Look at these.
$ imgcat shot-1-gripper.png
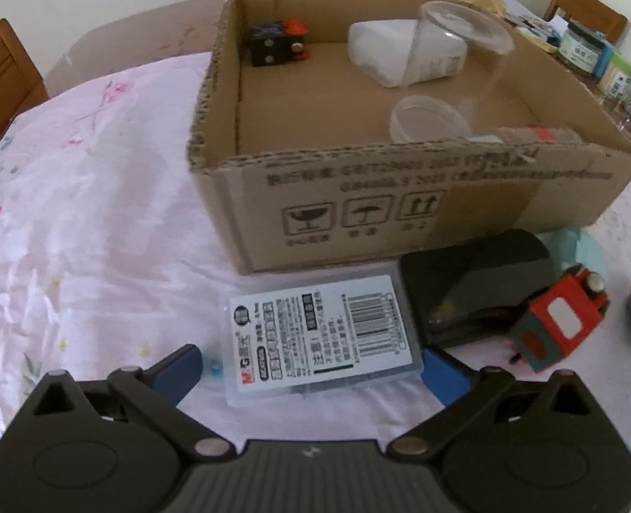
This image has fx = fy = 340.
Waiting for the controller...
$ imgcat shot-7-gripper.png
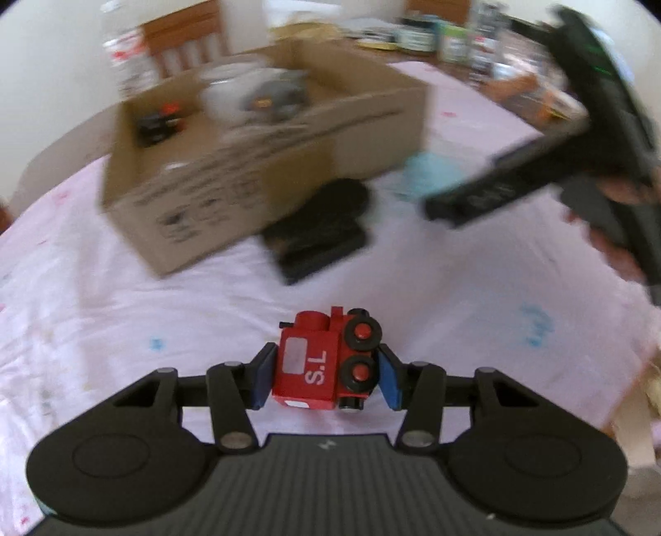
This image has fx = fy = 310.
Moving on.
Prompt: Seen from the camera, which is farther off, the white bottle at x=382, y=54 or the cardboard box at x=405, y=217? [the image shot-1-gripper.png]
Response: The white bottle

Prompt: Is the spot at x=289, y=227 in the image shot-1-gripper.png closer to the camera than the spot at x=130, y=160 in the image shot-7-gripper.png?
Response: Yes

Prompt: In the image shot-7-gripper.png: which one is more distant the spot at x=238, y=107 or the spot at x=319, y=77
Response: The spot at x=319, y=77

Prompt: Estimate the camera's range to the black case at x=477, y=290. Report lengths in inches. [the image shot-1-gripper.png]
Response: 5.7 inches

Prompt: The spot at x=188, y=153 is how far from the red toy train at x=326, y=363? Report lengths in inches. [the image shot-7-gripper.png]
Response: 10.0 inches

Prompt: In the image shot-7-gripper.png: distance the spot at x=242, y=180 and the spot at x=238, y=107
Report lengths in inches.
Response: 5.8 inches

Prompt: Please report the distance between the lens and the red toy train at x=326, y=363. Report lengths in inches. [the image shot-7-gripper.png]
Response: 5.2 inches

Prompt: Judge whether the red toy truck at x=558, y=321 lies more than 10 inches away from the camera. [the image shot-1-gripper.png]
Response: No

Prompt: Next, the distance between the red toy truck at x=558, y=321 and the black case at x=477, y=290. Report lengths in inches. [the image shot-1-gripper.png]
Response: 1.7 inches

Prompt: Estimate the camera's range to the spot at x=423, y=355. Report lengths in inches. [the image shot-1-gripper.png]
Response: 5.4 inches

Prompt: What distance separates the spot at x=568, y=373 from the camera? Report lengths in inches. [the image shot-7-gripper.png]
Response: 5.9 inches

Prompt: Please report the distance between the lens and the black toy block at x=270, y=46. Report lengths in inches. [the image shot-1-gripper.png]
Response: 9.3 inches

